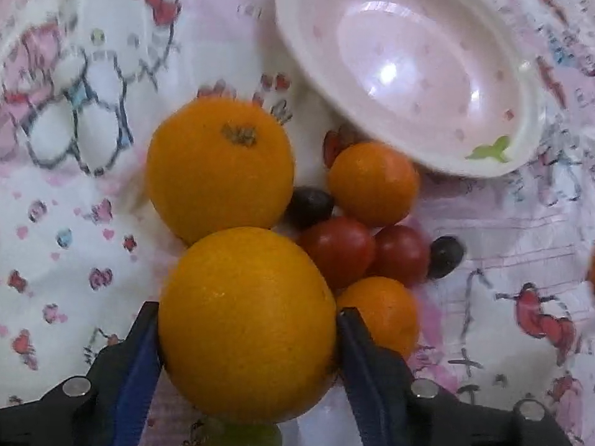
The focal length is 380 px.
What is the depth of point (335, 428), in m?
0.143
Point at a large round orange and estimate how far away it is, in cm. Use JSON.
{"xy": [248, 325], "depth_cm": 9.3}
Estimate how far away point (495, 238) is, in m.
0.191
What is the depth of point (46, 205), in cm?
14.7
